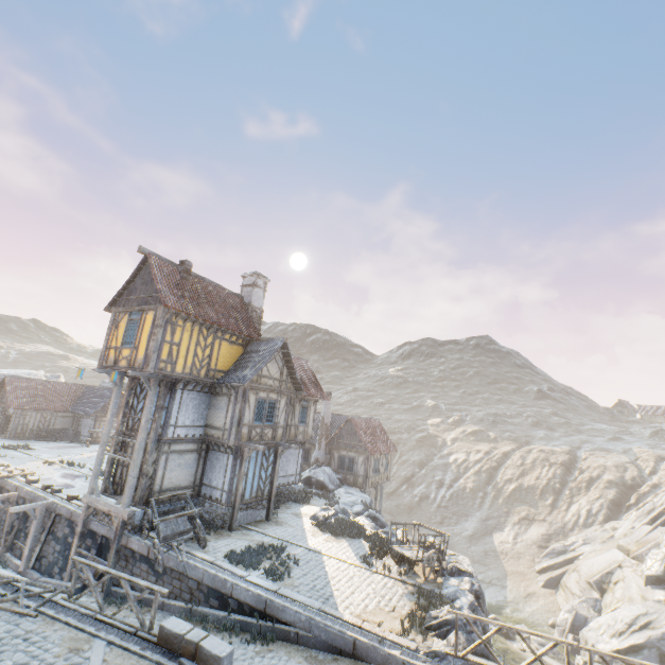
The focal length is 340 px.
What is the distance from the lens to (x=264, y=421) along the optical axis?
18.9 m

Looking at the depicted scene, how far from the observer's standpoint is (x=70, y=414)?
38.1m

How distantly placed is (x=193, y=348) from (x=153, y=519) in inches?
298

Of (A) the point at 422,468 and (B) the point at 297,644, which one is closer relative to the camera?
(B) the point at 297,644

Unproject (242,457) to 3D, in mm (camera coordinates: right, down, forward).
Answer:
(-4572, 6381, 17148)

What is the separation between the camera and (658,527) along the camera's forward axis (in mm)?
30474

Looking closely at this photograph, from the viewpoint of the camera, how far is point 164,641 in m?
8.24

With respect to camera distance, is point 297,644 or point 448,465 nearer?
point 297,644

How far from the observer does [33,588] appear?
993cm

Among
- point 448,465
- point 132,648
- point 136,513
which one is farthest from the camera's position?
point 448,465

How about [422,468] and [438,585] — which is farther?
[422,468]

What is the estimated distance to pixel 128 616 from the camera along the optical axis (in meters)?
12.5

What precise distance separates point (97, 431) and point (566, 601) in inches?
1646

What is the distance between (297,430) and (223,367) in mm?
7339

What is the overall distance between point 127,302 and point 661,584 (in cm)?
4098

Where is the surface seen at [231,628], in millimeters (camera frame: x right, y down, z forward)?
(-3361, 9881, 11257)

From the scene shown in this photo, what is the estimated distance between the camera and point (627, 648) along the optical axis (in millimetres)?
21006

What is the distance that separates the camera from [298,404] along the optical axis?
23293 millimetres

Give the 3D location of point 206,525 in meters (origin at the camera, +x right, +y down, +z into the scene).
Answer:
(-6.18, 9.48, 16.54)

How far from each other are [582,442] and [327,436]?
6006cm

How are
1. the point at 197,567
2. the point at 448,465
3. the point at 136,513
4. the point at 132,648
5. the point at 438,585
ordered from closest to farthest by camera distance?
the point at 132,648, the point at 197,567, the point at 438,585, the point at 136,513, the point at 448,465

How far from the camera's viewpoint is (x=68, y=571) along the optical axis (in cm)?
1531

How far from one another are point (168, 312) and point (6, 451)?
1005 inches
